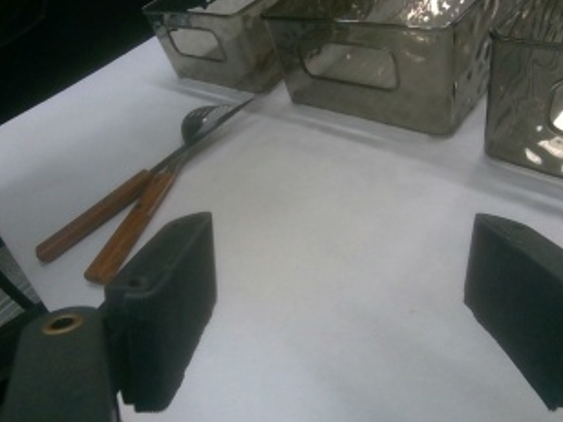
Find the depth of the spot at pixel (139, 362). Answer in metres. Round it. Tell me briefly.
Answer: Close to 0.07 meters.
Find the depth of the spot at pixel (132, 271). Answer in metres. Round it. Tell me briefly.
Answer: Close to 0.07 meters.
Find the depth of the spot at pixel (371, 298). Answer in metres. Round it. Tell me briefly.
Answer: Close to 0.20 meters.
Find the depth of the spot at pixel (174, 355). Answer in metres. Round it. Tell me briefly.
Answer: Close to 0.07 meters.
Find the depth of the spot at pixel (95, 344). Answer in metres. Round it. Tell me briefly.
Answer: Close to 0.06 meters.
